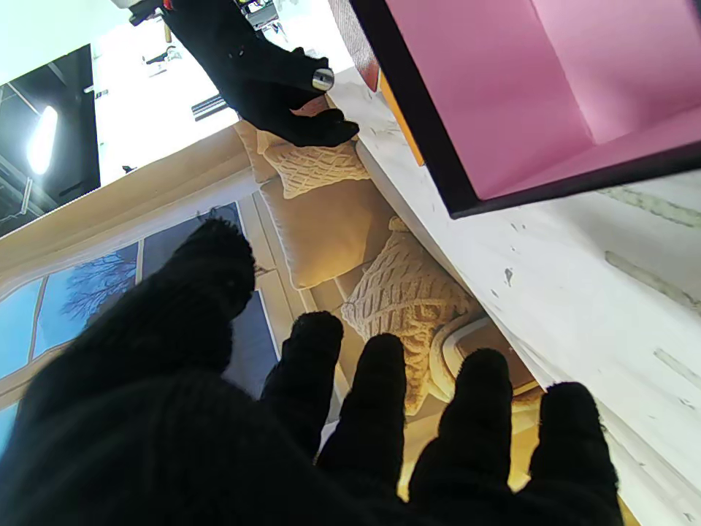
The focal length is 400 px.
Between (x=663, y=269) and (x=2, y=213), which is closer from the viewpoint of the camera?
(x=663, y=269)

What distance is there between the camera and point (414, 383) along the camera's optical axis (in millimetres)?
497

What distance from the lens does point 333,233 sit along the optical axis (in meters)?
0.704

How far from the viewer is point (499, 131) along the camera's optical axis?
175 mm

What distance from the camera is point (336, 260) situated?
2.172ft

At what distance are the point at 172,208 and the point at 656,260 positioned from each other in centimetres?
88.6

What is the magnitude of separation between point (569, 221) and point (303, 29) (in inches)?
22.81

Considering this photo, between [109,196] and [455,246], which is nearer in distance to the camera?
[455,246]

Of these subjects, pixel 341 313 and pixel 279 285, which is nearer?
pixel 341 313

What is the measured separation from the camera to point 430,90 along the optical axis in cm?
17.2

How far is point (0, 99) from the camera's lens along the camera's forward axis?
11.724 feet

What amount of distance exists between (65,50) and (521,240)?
3.979ft

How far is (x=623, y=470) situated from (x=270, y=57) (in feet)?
1.361

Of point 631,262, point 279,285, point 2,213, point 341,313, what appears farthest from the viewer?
point 2,213

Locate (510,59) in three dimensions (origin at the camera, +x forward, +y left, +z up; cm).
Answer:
(17.6, -6.9, 8.8)

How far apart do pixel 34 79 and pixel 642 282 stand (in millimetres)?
5165

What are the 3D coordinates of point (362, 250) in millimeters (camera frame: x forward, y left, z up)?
(667, -19, 21)

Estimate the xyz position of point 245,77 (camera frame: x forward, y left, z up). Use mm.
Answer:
(296, 79, 138)

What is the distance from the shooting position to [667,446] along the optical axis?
0.247 meters

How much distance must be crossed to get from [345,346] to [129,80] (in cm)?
434.4

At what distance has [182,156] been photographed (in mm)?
972

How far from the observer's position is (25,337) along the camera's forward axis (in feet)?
2.361

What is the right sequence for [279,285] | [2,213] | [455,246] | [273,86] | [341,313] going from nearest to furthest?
[273,86], [455,246], [341,313], [279,285], [2,213]
